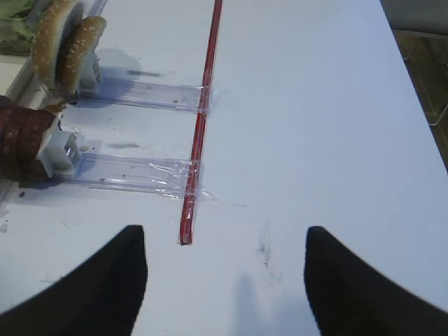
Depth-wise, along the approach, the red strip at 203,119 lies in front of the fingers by 0.253 metres.
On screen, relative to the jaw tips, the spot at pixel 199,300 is lower.
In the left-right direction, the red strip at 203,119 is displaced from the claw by 0.022 metres left.
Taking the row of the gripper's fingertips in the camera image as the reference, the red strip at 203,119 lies above it.
